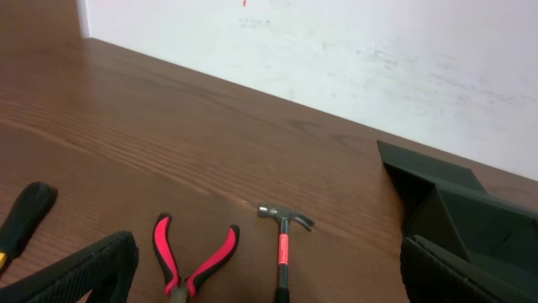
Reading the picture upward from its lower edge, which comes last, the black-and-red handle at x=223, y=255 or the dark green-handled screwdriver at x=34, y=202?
the dark green-handled screwdriver

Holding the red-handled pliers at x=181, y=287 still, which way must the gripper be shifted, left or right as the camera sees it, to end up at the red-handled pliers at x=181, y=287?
left

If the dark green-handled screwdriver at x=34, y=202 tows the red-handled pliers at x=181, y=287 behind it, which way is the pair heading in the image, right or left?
left

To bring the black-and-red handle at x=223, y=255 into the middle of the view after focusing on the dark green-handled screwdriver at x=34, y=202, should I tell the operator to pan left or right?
right

